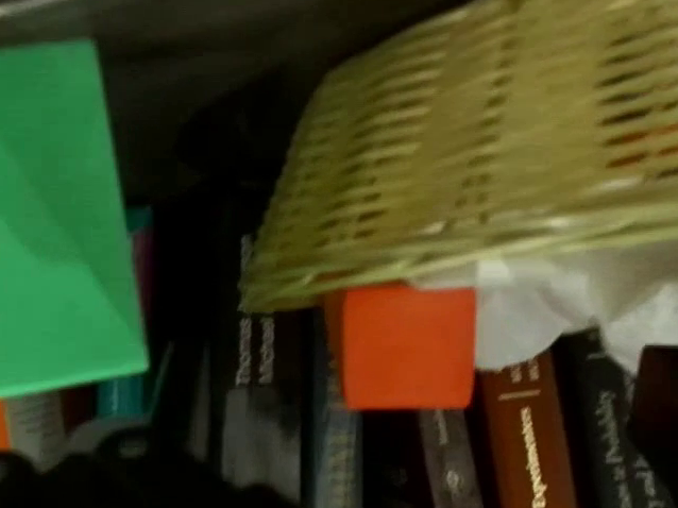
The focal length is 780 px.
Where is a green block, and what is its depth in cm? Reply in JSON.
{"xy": [34, 222], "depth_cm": 16.6}
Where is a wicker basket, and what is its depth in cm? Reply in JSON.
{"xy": [589, 106], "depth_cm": 16.1}
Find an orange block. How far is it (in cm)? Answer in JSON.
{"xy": [408, 349], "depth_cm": 21.1}
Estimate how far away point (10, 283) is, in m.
0.17
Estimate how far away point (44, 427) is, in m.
0.33
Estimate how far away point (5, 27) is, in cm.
16.4
